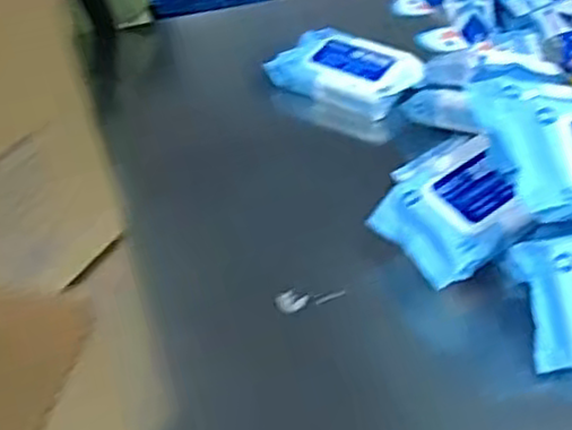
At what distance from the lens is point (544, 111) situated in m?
0.60

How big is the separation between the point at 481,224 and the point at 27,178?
0.37m

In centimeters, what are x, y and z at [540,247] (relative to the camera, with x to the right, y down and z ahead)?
(21.4, 2.6, 62.8)

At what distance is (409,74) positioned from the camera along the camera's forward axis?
85.8 cm

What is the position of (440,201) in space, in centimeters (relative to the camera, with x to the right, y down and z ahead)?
(13.9, -1.3, 67.3)

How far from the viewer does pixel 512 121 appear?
0.61 meters

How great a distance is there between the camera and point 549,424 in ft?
2.04

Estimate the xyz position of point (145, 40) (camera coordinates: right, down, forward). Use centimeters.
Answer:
(-20.6, -25.9, 111.7)

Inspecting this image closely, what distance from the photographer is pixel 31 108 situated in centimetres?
59.3

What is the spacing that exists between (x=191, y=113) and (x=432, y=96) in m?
0.80

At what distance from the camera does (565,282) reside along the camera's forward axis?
610 millimetres

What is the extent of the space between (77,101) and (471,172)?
34.8cm

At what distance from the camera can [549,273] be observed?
615mm

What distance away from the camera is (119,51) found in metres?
1.09

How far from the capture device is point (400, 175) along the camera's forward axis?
0.77 metres

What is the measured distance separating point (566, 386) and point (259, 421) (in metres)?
0.27

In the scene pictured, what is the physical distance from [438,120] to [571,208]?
0.789 ft

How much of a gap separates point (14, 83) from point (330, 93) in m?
0.40
